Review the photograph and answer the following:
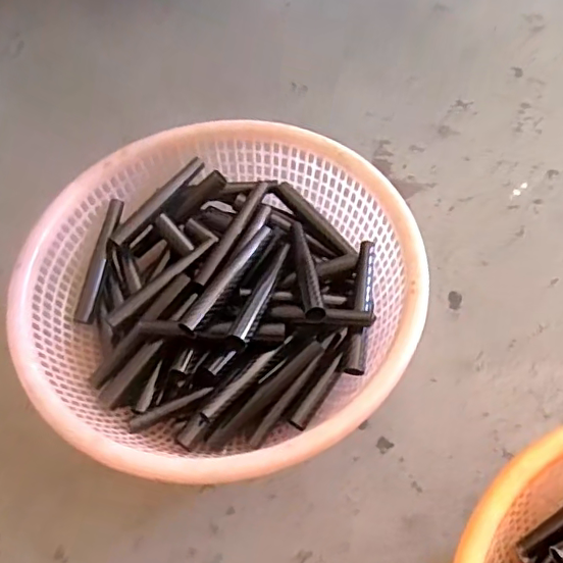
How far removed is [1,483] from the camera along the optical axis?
60.0 centimetres

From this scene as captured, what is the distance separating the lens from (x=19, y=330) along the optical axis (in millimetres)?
551

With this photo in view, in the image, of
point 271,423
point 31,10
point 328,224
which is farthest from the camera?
point 31,10

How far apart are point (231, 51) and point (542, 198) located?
53.6 cm

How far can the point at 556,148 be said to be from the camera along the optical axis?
79.5cm

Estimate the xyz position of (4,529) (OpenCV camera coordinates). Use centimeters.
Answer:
(-27.8, 25.0, 57.7)

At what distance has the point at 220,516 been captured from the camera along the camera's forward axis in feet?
1.859

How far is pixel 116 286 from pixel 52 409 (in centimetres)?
18.6

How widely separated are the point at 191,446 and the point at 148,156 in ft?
1.100

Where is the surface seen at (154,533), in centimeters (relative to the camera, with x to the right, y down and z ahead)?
(-12.4, 24.7, 56.3)

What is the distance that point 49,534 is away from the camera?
0.570 metres

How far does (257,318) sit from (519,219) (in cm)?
38.4

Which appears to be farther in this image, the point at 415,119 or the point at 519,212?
the point at 415,119

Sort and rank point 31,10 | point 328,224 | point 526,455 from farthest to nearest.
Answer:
point 31,10
point 328,224
point 526,455

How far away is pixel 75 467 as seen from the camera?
60.1 cm

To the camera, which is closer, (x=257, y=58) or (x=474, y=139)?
(x=474, y=139)

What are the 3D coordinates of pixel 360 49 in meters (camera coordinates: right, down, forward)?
(0.131, -0.383, 0.949)

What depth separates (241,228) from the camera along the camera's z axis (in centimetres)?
65.4

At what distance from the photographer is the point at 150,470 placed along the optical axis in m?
0.482

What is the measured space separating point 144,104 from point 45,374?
501mm

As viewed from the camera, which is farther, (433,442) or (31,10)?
(31,10)

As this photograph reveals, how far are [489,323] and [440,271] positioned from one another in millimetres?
85

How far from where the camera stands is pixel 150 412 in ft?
1.899
